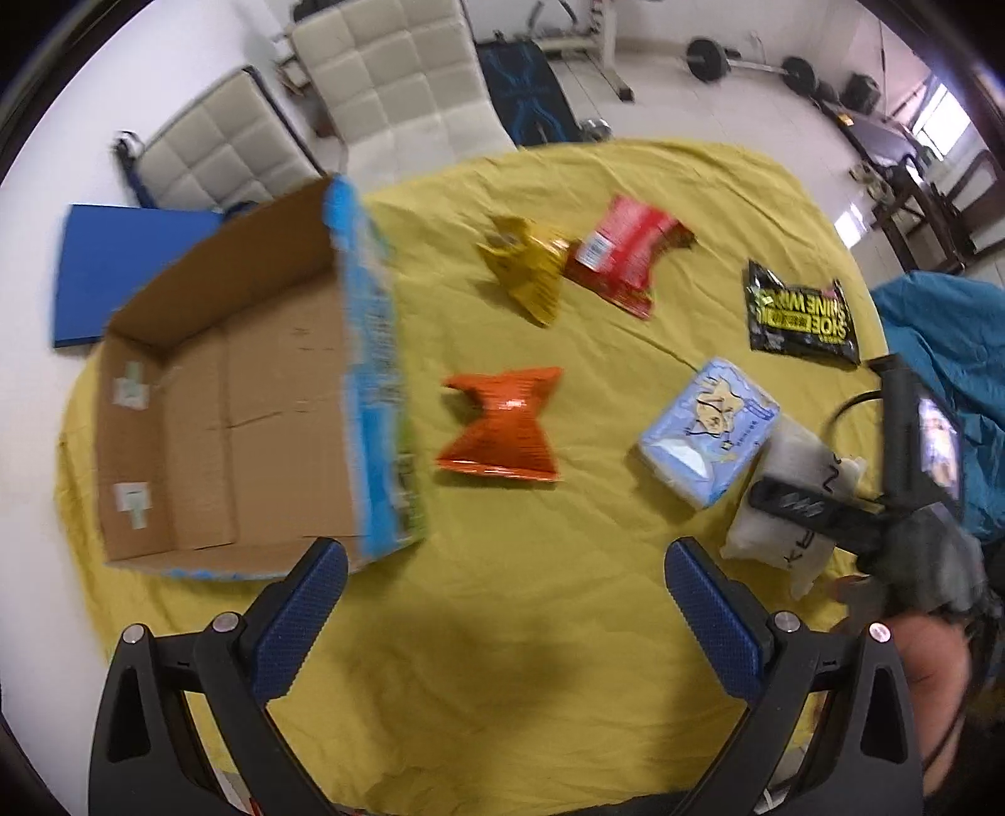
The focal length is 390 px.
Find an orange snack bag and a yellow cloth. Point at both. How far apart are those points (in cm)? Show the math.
Orange snack bag: at (504, 443), depth ≈ 23.1 cm
Yellow cloth: at (518, 661), depth ≈ 23.9 cm
Gap in the image plane ≈ 15.8 cm
Depth gap = 23.9 - 23.1 = 0.8 cm
Distance = √(gap in the image plane² + depth gap²) = √(15.8² + 0.8²) = 15.8 cm
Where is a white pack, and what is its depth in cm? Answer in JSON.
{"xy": [797, 457], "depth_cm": 20.4}
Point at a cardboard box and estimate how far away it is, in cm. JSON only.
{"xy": [252, 432], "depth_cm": 28.5}
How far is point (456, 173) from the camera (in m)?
0.306
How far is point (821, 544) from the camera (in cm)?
18.1
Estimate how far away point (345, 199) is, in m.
0.198
